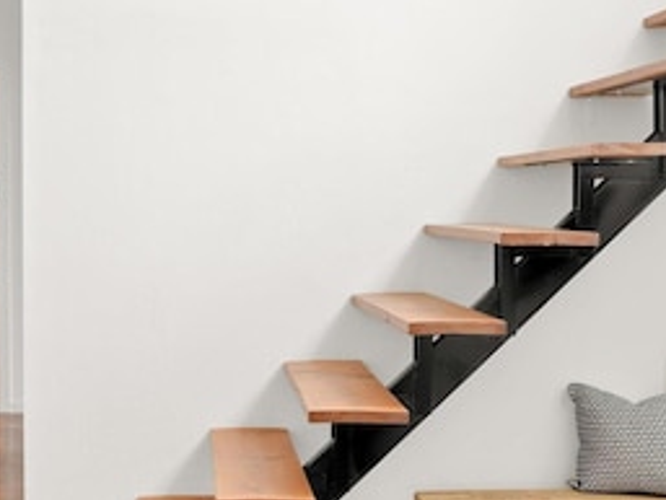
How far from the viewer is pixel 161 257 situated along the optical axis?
4245 mm

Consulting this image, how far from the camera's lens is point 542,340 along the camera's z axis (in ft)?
14.3

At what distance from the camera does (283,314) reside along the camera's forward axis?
430 centimetres

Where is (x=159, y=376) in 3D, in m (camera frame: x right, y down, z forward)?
(-0.59, 0.43, 4.26)

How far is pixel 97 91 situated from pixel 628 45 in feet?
5.91

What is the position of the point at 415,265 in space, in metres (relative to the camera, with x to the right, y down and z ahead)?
(0.27, 0.05, 4.35)

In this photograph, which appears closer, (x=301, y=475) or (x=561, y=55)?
(x=301, y=475)

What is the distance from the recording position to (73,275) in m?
4.22

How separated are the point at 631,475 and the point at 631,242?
78 cm

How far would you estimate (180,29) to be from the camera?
4228 millimetres

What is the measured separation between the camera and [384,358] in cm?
435

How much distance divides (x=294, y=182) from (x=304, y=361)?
602mm

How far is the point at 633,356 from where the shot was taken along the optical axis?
14.4 feet

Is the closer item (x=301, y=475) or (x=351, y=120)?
(x=301, y=475)

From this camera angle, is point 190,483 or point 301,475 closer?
point 301,475

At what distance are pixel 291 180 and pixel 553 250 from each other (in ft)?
3.05

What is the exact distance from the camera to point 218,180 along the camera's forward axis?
4.26 m

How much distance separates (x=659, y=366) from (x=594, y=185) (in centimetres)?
78

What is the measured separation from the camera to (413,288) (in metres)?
4.34

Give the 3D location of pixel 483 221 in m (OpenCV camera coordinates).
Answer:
(0.50, -0.10, 4.36)

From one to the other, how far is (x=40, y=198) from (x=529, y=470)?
6.14 ft
